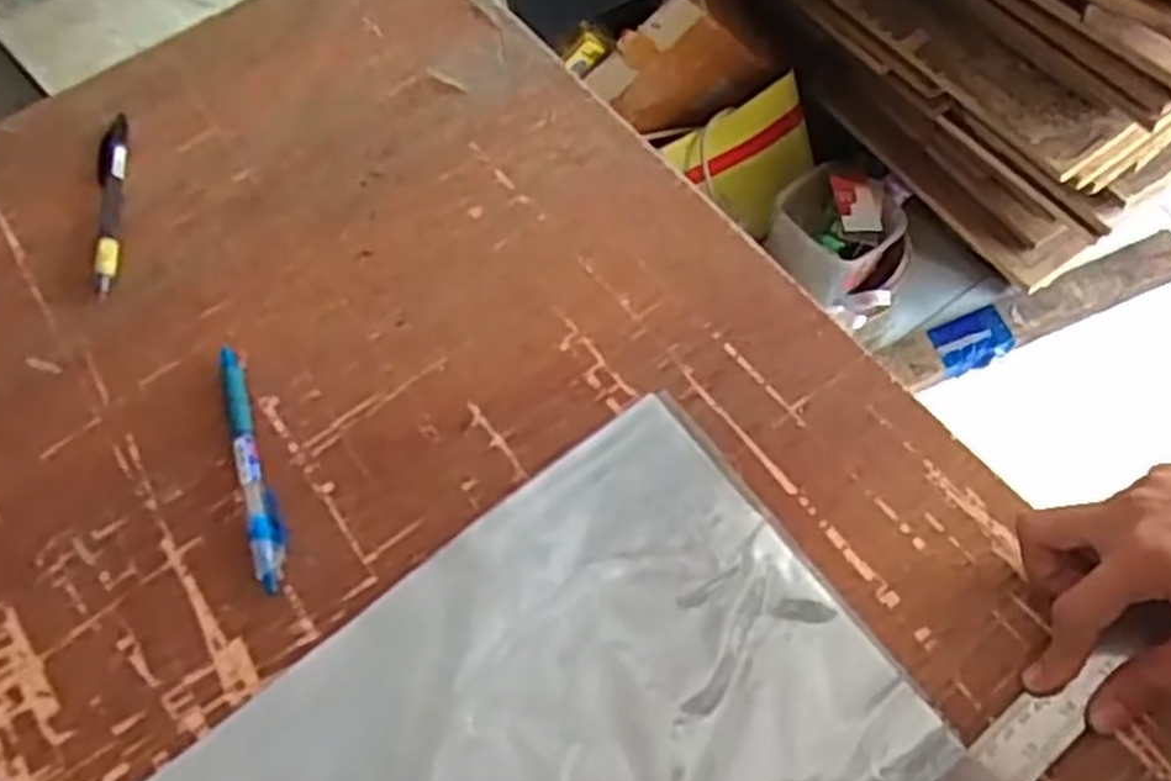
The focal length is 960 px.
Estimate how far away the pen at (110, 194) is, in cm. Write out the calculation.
Edge pixels: (116, 115), (105, 294)
Physical size parallel to the image plane ≈ 10.9 cm
Size in pixels = √((116 − 105)² + (294 − 115)²) = 179 px
Depth = focal length × physical size ÷ size in pixels = 960 × 10.9 ÷ 179 = 58.5 cm
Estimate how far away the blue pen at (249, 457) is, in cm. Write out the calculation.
Edge pixels: (228, 346), (278, 592)
Physical size parallel to the image plane ≈ 12.9 cm
Size in pixels = √((278 − 228)² + (592 − 346)²) = 251 px
Depth = focal length × physical size ÷ size in pixels = 960 × 12.9 ÷ 251 = 49.3 cm
